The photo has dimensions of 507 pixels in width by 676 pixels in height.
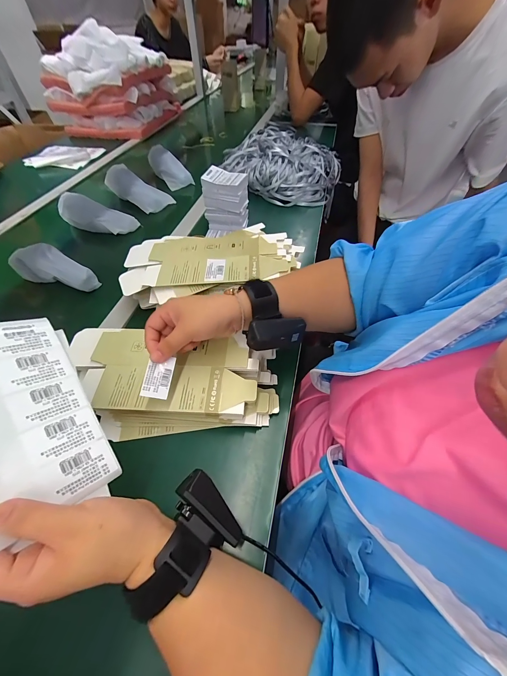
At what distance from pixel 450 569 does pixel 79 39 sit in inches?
64.95

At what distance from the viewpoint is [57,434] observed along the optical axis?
0.218m

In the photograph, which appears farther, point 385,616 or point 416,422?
point 416,422

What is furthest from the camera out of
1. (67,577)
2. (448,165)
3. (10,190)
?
(10,190)

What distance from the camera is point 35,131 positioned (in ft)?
5.242

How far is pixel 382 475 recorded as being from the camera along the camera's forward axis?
0.754ft

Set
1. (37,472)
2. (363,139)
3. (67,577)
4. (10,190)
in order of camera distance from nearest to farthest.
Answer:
(67,577) < (37,472) < (363,139) < (10,190)

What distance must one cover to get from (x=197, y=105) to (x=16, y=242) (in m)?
1.345

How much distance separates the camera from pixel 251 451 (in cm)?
32.6

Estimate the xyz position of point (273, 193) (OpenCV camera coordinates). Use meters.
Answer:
(0.055, -0.385, 0.705)

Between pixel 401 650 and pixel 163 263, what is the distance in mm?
487

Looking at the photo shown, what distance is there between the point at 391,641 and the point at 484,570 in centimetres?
8.3

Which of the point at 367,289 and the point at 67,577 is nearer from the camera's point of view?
the point at 67,577

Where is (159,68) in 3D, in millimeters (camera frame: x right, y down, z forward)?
(-430, -1228, 1204)

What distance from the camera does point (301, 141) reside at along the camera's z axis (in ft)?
2.779

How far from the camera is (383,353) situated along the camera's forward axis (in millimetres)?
249

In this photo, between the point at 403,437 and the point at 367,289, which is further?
the point at 367,289

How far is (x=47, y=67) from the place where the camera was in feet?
3.273

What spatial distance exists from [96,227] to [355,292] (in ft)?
2.034

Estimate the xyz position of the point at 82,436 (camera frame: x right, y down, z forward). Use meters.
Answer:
(-0.147, 0.085, 0.227)

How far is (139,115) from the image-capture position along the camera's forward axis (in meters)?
1.085

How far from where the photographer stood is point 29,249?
51.0 centimetres

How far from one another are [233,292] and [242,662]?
29.9cm
